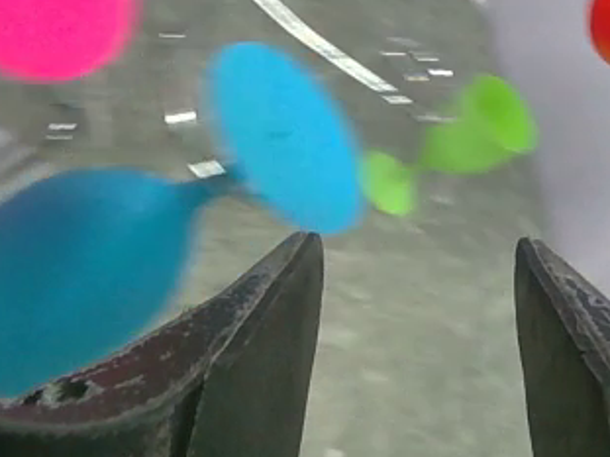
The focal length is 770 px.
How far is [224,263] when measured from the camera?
0.653 meters

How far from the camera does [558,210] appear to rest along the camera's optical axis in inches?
40.15

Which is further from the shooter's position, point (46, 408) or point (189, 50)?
point (189, 50)

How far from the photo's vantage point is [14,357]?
0.318 m

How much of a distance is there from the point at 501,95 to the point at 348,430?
0.341 meters

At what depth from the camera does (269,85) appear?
27.2 centimetres

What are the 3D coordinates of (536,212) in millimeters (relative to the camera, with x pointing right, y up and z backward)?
(304, 20, -980)

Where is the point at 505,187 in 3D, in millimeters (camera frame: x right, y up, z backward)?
(255, 52, -955)

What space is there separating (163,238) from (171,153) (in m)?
0.370

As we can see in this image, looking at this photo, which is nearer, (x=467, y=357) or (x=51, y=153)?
(x=51, y=153)

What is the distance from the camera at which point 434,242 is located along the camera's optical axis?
0.827m

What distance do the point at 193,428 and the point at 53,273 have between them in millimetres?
235

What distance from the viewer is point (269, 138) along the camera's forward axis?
262 mm

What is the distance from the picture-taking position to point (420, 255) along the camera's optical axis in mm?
805

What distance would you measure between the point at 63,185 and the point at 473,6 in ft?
2.967

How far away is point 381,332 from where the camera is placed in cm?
73.0

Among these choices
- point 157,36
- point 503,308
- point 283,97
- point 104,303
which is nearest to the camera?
point 283,97

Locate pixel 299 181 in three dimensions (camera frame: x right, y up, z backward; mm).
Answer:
(-1, 16, -265)

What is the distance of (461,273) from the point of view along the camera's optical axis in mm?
835

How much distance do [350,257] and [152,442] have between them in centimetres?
67.7

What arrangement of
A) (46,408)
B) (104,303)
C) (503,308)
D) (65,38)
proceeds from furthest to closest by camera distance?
1. (503,308)
2. (104,303)
3. (65,38)
4. (46,408)

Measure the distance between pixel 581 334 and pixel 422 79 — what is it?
2.850 feet
